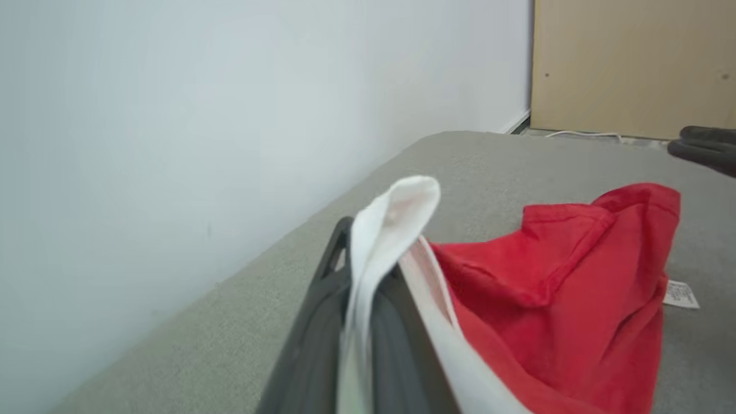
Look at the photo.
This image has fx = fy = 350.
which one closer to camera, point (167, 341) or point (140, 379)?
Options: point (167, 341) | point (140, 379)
point (140, 379)
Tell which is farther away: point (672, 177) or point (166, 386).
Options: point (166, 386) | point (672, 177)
point (672, 177)
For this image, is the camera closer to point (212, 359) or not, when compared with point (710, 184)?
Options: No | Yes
Yes
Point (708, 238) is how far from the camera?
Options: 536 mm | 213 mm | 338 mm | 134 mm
338 mm
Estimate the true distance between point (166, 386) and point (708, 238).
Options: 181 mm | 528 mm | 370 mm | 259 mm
528 mm
